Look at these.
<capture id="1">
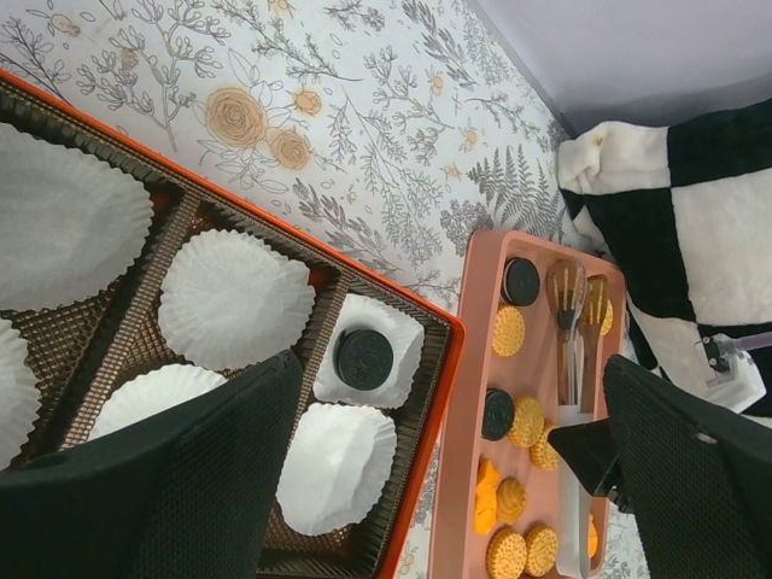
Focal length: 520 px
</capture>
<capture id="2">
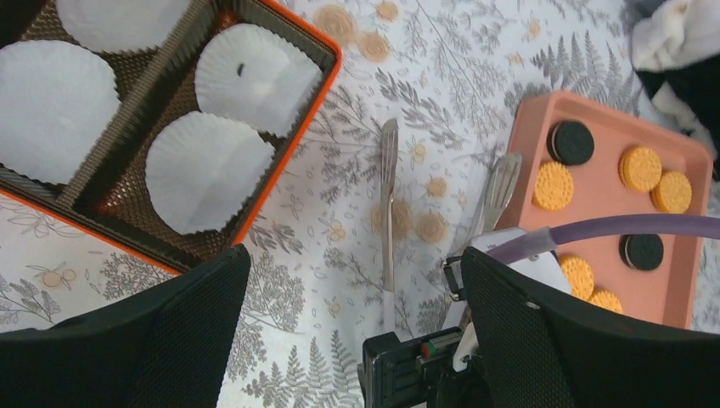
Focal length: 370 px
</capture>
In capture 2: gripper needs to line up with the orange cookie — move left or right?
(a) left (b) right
(b) right
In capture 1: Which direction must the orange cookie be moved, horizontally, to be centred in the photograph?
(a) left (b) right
(a) left
